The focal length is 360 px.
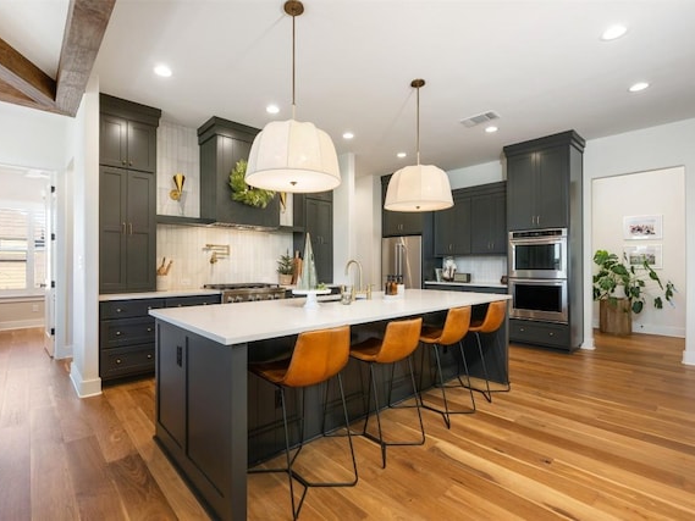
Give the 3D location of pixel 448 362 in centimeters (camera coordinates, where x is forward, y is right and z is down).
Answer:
(370, 103, 105)

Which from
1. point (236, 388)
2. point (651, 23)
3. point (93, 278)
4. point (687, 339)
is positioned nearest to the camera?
point (236, 388)

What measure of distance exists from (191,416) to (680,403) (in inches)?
156

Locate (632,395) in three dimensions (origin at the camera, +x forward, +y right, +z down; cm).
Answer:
(337, 258, 123)

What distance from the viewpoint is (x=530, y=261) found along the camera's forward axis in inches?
204

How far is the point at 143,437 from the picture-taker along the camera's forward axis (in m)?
2.41

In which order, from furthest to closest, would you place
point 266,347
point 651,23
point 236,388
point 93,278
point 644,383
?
point 644,383 → point 93,278 → point 651,23 → point 266,347 → point 236,388

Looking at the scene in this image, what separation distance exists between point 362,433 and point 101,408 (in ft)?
7.01

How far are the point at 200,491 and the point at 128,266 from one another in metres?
2.68

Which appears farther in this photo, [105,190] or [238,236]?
[238,236]

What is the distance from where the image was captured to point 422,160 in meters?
6.14

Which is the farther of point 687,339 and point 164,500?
point 687,339

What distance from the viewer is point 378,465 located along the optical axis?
2140 mm

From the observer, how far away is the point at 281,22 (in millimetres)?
2524

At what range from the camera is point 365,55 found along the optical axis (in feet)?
9.66

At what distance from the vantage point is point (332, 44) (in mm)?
2792

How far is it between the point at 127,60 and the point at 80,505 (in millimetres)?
3153

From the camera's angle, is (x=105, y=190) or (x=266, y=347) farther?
(x=105, y=190)

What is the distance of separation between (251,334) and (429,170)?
2171 millimetres

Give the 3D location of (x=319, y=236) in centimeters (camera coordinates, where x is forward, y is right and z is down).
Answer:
(560, -45, -38)

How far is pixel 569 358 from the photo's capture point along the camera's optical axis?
15.3 feet

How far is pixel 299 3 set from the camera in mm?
2325

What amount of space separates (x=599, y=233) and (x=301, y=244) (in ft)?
17.9
